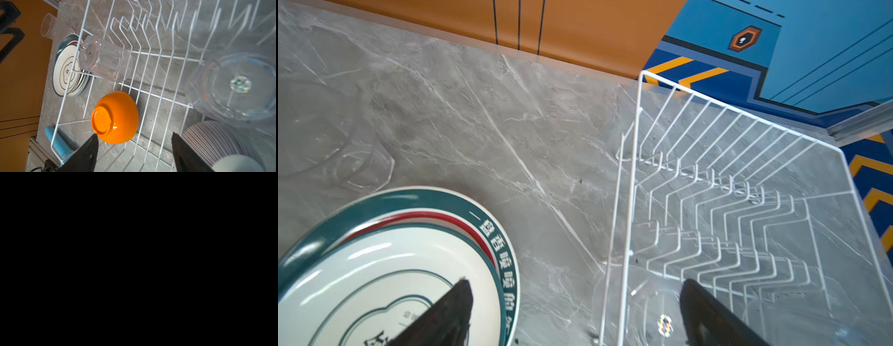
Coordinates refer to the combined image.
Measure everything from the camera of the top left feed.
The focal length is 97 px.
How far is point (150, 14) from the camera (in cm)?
25.7
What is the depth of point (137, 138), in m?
0.24
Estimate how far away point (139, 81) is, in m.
0.25
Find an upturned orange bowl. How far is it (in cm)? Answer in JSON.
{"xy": [115, 117], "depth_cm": 18.5}
